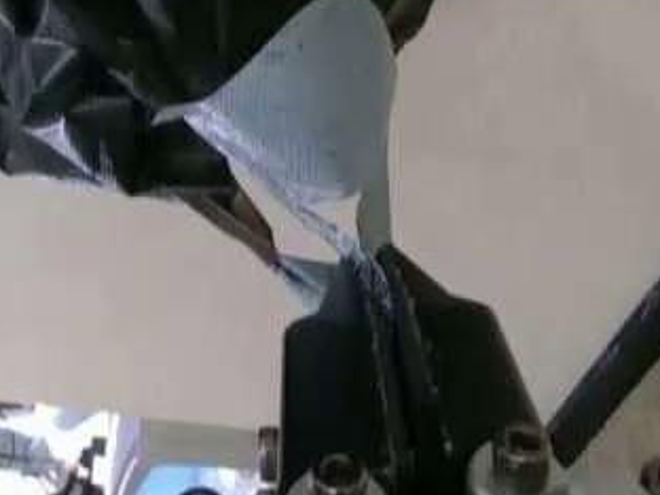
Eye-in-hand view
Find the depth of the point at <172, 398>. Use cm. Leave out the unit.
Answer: 69
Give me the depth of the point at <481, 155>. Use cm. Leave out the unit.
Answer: 51
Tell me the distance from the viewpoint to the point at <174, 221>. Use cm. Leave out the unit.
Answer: 53
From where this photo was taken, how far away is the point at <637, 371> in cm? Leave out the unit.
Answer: 67
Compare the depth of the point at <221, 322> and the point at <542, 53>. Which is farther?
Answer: point at <221, 322>
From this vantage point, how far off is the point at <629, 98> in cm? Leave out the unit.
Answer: 48
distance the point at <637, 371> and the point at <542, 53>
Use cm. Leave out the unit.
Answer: 33
